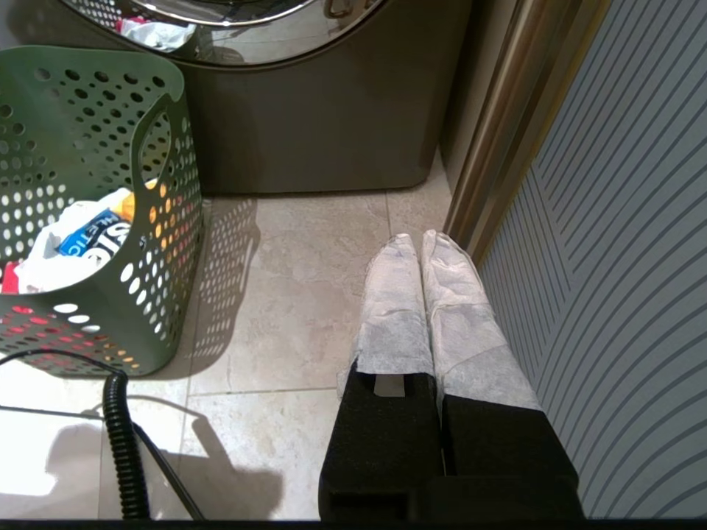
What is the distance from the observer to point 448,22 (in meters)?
0.656

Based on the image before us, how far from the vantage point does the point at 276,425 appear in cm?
69.0

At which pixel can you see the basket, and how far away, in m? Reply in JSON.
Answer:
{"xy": [15, 147], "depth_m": 0.704}

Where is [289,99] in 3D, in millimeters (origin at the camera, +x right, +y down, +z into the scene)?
(-99, -255, 735)

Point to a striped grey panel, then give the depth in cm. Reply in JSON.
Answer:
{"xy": [679, 258], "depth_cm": 22.8}

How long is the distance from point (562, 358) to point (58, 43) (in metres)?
0.733

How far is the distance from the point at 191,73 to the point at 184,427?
50.4 cm

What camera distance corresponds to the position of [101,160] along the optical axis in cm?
79.9

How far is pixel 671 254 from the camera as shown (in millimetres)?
234

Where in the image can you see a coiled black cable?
(119, 441)

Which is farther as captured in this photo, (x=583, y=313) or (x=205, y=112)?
(x=205, y=112)

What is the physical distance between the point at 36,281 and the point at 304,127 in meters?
0.446

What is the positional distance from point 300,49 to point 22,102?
1.334 feet

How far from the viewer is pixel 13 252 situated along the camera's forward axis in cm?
70.2

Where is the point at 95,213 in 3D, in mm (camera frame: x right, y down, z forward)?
(-410, -82, 772)

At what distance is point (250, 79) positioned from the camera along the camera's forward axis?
70.1 cm

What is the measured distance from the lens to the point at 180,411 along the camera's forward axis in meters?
0.697

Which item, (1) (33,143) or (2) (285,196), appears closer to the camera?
(1) (33,143)

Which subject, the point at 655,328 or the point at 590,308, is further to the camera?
the point at 590,308

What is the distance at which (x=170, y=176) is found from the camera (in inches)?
24.18
